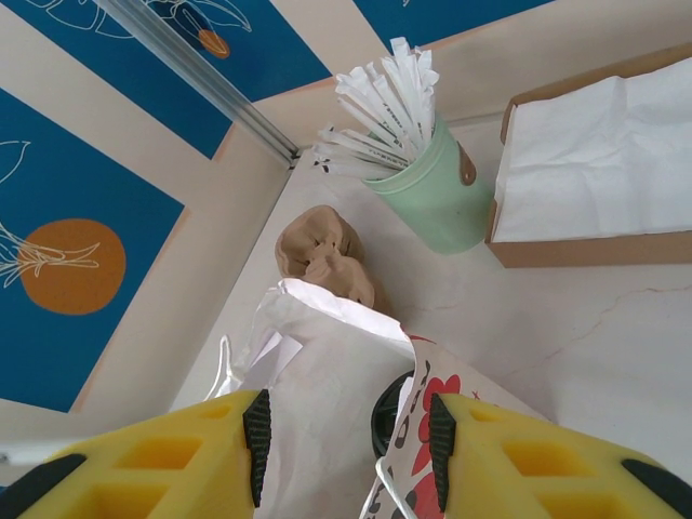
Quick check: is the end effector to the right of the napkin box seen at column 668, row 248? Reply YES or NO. NO
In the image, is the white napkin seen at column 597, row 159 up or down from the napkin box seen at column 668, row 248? up
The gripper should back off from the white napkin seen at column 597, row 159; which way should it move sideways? left
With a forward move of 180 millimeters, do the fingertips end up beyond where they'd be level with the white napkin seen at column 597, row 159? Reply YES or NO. NO
